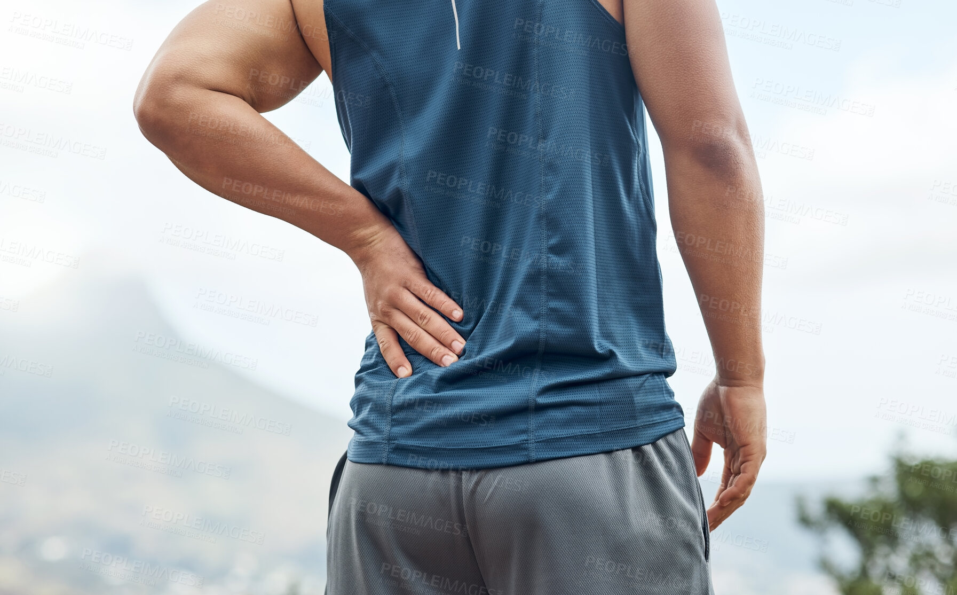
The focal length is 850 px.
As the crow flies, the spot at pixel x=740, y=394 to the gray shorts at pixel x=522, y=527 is 371 mm.
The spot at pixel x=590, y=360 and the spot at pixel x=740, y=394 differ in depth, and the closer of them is the spot at pixel x=590, y=360.
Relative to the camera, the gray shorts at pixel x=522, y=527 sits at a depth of 836 mm.
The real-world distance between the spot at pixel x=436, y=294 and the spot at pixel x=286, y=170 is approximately 252 mm.
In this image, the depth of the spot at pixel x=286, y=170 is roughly 1029 mm.
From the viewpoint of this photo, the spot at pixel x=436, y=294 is 951 mm away.
